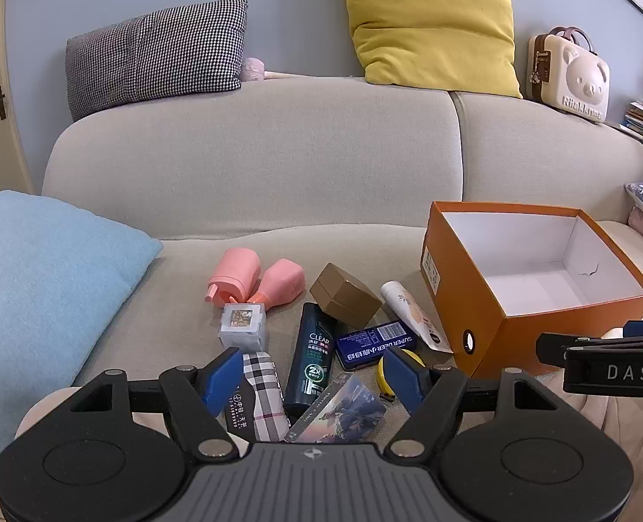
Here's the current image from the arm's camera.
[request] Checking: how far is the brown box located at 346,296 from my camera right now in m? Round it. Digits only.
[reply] 0.34
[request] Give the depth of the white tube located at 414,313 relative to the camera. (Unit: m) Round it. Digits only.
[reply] 0.36
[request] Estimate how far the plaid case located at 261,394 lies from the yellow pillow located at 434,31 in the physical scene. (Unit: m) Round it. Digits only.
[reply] 0.71
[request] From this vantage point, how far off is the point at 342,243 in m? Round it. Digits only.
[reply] 0.56
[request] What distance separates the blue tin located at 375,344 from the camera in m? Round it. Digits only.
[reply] 0.35
